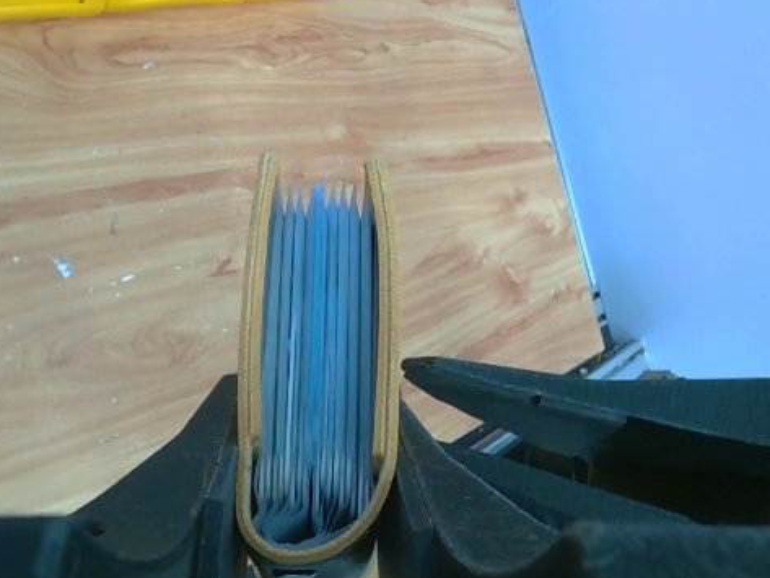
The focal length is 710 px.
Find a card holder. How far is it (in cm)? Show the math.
Pixel: (321, 336)
Edge pixels: (240, 381), (398, 381)
Apparent span = 398 - 240 = 158 px
True span ≈ 2.5 cm
Depth = focal length * true span / apparent span = 710 * 2.5 / 158 = 11.2 cm
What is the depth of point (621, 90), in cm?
86.4
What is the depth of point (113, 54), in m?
0.469
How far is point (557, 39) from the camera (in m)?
0.901
